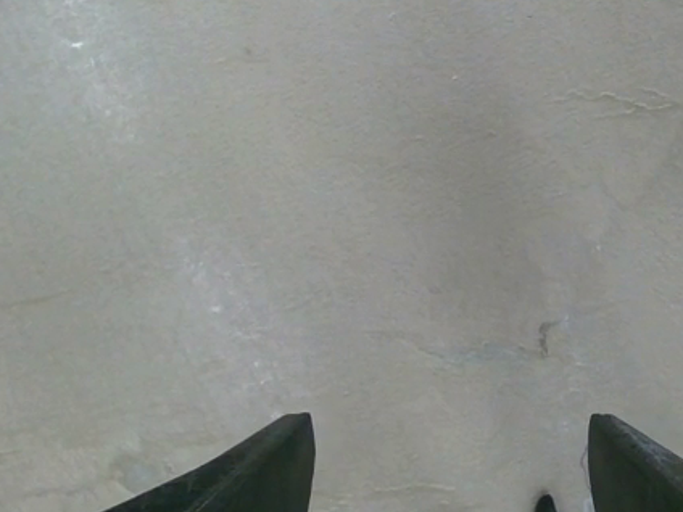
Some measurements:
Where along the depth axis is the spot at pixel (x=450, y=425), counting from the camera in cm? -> 24.3 centimetres
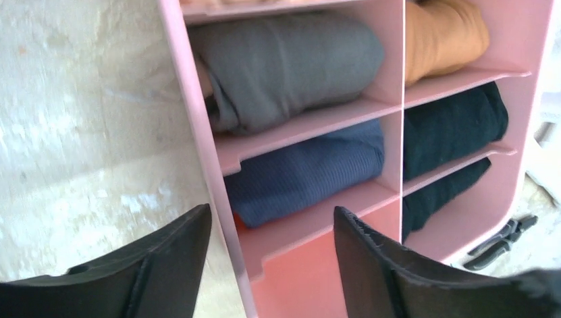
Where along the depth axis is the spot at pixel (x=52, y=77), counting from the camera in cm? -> 14.6 centimetres
